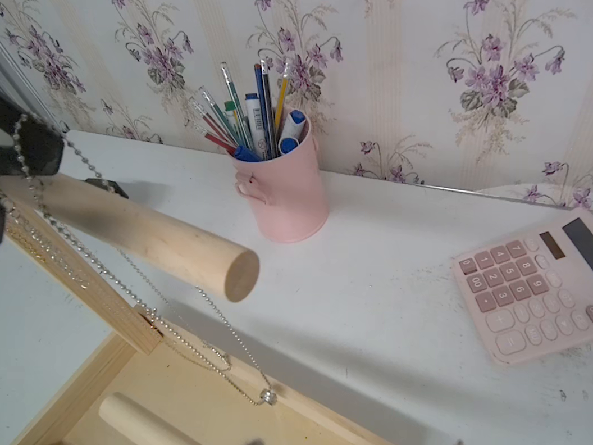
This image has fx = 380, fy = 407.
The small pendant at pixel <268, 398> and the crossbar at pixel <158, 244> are twenty-four centimetres apart.
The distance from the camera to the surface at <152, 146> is sixty-seven centimetres.
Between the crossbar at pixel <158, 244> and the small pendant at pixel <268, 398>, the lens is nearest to the crossbar.
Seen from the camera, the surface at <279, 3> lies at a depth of forty-four centimetres.
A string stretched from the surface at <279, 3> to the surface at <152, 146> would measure thirty-three centimetres.
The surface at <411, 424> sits thirty centimetres from the camera.
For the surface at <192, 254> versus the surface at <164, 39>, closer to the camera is the surface at <192, 254>.
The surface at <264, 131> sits forty-four centimetres from the camera.
